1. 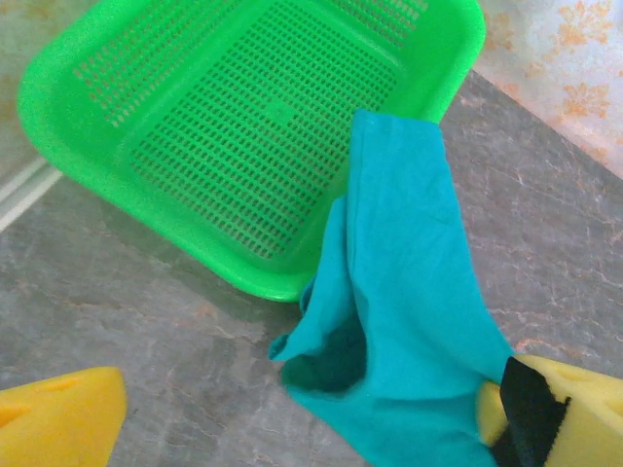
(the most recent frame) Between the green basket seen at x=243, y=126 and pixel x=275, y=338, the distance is two hundred seven millimetres.
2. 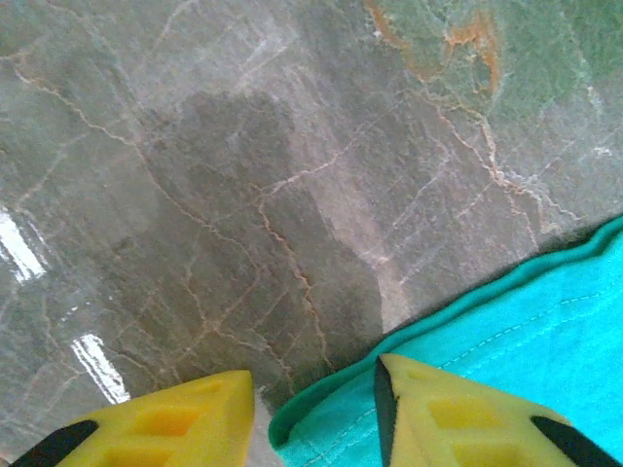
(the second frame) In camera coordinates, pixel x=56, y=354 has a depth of eighty-two millimetres.
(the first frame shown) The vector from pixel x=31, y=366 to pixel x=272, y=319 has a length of one hundred ninety millimetres.
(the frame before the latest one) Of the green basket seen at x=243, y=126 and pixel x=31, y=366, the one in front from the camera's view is pixel x=31, y=366.
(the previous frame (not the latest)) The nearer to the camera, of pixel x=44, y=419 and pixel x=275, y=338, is pixel x=44, y=419.
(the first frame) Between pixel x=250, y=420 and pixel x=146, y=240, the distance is one hundred seventy-seven millimetres.
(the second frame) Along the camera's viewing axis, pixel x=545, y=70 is ninety-three millimetres out.
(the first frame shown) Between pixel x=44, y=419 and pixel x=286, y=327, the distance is two hundred seventy-nine millimetres.
